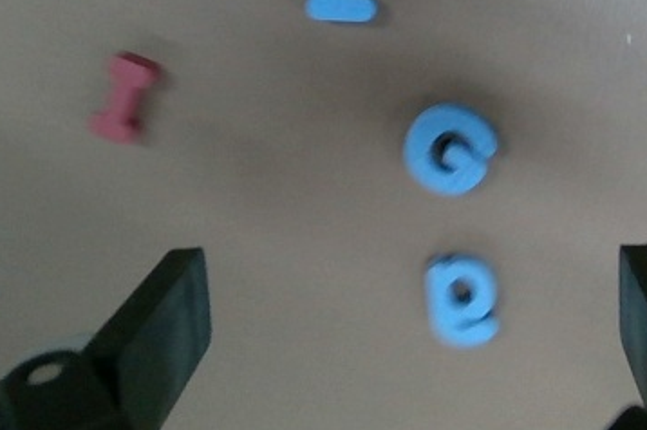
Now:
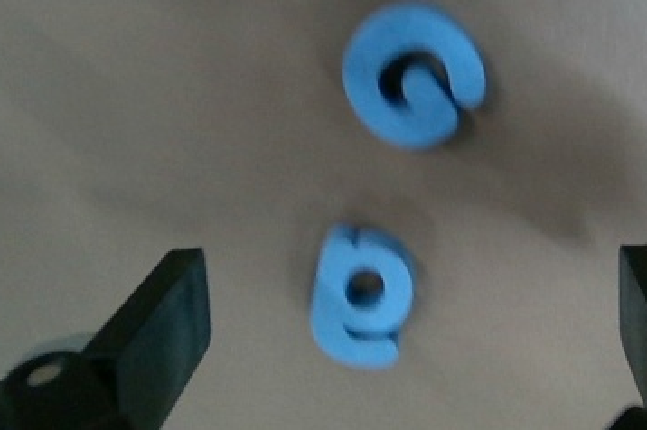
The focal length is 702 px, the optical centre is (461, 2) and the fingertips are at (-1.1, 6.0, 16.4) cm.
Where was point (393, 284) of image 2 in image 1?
[481, 283]
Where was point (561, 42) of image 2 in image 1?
[537, 97]
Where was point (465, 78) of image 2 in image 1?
[483, 141]
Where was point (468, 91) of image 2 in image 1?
[488, 149]
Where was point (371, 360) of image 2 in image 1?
[481, 338]
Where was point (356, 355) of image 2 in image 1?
[470, 337]
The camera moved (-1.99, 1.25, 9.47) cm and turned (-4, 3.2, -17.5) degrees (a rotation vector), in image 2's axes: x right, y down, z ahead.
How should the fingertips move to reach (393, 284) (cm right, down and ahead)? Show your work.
Match in image 1: (481, 283)
Lens distortion: small
With the camera's turn undone = (481, 283) rotated by (4, -3.2, 17.5) degrees = (366, 216)
Parallax in y = 216 − 284 = -68 px
Pixels from centre = 216 − 2 = 214 px
Depth = (focal length × move down − pixels from centre × move ahead) / parallax = (702 × 1.25 − 214 × 9.47) / (-68) = (877.5 − 2026.58) / (-68) = -1149.08 / (-68) = 16.9 cm
Right of the camera = (x − centre x) × depth / focal length = (393 − 461) × 16.9 / 702 = -1.6 cm
Down from the camera = (y − centre y) × depth / focal length = (284 − 2) × 16.9 / 702 = 6.8 cm
Offset = (right, down, depth) − fingertips = (-1.6, 6.8, 16.9) − (-1.1, 6.0, 16.4) = (-0.5, 0.8, 0.5) cm
Between the fingers? yes
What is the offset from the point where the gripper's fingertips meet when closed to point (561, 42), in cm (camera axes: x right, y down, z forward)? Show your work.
Match in image 1: (537, 97)
Lens distortion: small
With the camera's turn undone = (537, 97) rotated by (4, -3.2, 17.5) degrees = (473, 60)
Parallax in x = 473 − 561 = -88 px
Pixels from centre = 473 − 461 = 12 px
Depth = (focal length × move right − pixels from centre × move ahead) / parallax = (702 × (-1.99) − 12 × 9.47) / (-88) = (-1396.98 − 113.64) / (-88) = -1510.62 / (-88) = 17.2 cm
Right of the camera = (x − centre x) × depth / focal length = (561 − 461) × 17.2 / 702 = 2.5 cm
Down from the camera = (y − centre y) × depth / focal length = (42 − 2) × 17.2 / 702 = 1.0 cm
Offset = (right, down, depth) − fingertips = (2.5, 1.0, 17.2) − (-1.1, 6.0, 16.4) = (3.6, -5.0, 0.8) cm
Between the fingers? no
